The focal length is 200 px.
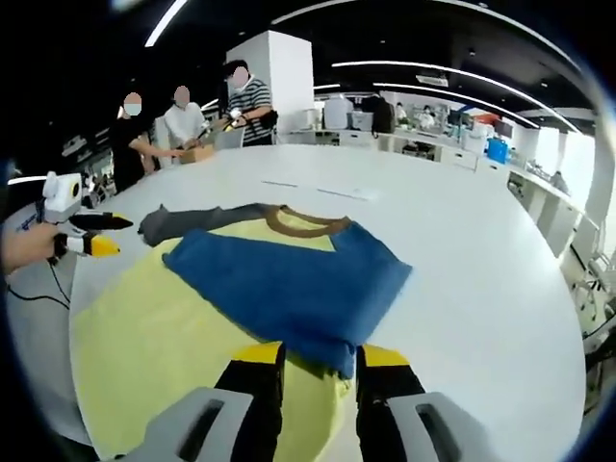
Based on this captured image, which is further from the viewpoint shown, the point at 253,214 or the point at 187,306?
the point at 253,214

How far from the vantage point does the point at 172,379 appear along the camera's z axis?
4.42 inches

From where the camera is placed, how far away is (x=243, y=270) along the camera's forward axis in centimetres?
21.8

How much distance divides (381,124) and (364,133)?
22.0 cm

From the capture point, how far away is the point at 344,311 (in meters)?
0.165

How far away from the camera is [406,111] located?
403.2 cm

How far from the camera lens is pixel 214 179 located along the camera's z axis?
58.3cm

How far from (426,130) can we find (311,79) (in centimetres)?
311.8

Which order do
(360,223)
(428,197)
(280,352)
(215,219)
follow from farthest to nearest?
(428,197) → (215,219) → (360,223) → (280,352)

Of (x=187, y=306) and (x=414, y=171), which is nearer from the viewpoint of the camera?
(x=187, y=306)

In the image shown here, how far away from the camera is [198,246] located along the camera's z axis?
0.260 meters

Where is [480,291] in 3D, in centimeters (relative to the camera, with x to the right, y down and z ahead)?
(18.5, 4.8, 17.1)

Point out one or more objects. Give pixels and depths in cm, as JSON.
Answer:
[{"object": "blue sleeve", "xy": [289, 289], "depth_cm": 19.5}, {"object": "box", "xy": [197, 152], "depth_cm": 104.8}]

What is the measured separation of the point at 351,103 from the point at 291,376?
2650 millimetres

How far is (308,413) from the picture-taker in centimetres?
10.3

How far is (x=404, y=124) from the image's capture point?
3.806m

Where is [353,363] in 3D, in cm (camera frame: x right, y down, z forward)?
(2.6, 8.0, 12.5)

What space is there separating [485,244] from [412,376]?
0.282 meters
